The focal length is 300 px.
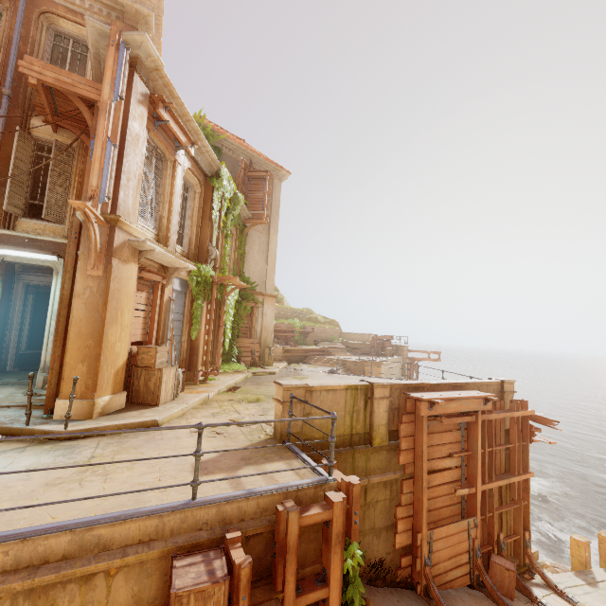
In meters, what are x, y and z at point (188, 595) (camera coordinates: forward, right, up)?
(3.05, -1.15, -2.94)

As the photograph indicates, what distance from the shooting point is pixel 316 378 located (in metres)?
16.0

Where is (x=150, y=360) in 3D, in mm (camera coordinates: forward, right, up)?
(8125, -4101, -1536)

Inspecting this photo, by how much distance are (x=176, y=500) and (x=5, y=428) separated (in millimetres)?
4413

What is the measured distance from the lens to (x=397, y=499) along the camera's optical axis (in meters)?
7.47

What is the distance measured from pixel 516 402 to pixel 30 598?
1137 centimetres

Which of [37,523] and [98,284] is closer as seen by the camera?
[37,523]

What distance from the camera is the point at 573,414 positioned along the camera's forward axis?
4791cm

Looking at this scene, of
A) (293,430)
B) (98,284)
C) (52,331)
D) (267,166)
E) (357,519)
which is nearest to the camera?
(357,519)

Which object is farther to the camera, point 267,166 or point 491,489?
point 267,166

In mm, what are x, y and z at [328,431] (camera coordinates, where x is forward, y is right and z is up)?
(6871, 569, -2909)

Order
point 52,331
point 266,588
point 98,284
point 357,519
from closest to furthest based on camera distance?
1. point 266,588
2. point 357,519
3. point 98,284
4. point 52,331

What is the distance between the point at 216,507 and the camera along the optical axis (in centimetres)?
393

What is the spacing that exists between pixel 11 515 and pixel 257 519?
2.83 m

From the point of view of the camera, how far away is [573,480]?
23469 mm

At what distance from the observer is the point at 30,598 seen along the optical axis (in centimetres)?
302

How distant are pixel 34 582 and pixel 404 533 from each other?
23.8 feet

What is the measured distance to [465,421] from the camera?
8164 mm

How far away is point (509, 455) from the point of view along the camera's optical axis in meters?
9.27

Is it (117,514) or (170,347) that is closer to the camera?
(117,514)

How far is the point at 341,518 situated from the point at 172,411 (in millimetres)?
4928

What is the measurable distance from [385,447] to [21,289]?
43.0 ft

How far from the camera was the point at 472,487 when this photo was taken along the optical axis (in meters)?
8.14
